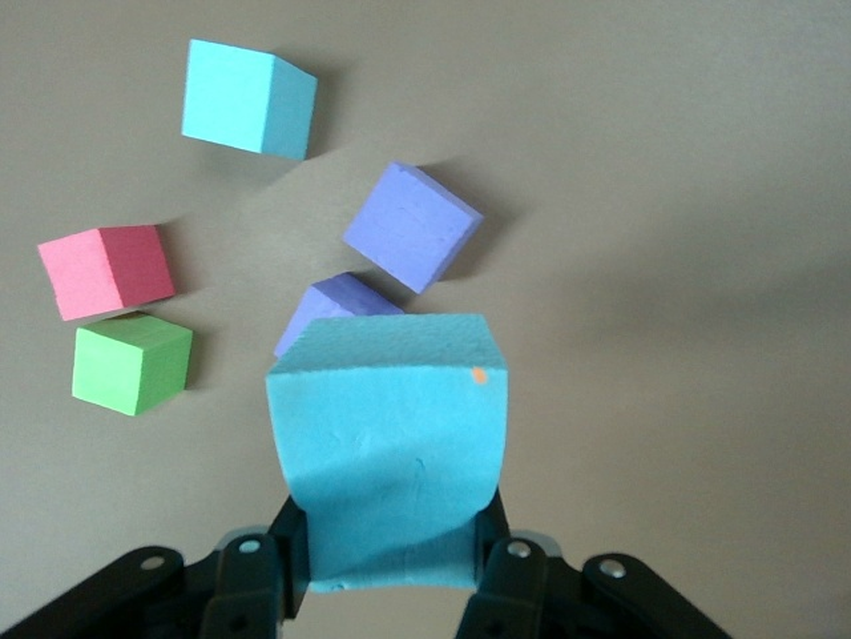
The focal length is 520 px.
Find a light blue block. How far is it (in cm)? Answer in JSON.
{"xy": [249, 100], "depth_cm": 32.1}
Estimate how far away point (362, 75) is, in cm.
36.3
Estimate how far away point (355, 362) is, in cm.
12.4
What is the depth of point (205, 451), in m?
0.467
